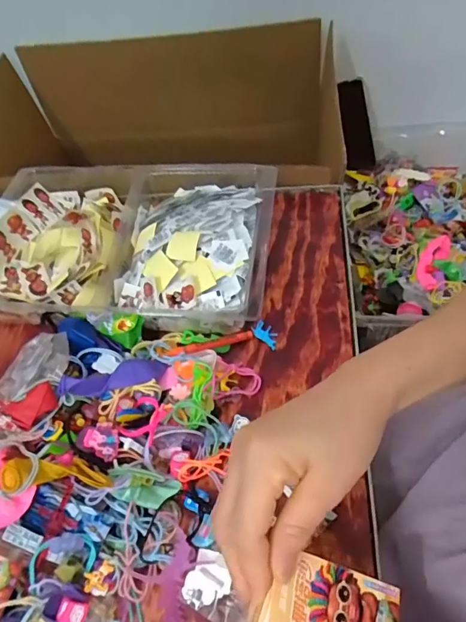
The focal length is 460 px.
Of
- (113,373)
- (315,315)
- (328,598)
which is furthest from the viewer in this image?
(315,315)

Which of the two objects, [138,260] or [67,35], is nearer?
[138,260]

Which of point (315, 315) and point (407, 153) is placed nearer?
point (315, 315)

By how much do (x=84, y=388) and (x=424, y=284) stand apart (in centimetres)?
55.0

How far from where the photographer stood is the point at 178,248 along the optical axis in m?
0.468

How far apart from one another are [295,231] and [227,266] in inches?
4.77

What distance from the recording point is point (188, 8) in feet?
3.171

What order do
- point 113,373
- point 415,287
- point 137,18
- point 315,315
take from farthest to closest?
1. point 137,18
2. point 415,287
3. point 315,315
4. point 113,373

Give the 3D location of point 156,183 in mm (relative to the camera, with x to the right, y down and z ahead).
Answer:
(-92, -155, 557)

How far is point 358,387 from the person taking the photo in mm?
279

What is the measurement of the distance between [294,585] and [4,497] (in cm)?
22.0

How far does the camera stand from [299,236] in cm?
53.0

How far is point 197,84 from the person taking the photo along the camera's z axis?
77.8 centimetres

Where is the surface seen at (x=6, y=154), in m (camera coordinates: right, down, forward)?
(-0.455, -0.315, 0.927)

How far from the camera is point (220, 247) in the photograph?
0.467 m

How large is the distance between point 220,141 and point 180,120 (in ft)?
0.277

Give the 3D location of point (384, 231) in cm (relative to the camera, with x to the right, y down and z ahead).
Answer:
(26.4, -13.9, 80.1)

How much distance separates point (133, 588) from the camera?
13.55 inches

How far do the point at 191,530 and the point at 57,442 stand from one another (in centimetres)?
13.1

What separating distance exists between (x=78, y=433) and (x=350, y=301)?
0.963 ft

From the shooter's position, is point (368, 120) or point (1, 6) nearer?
point (368, 120)

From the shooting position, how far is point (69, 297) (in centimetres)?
48.3

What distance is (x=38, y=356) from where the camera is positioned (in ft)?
1.425
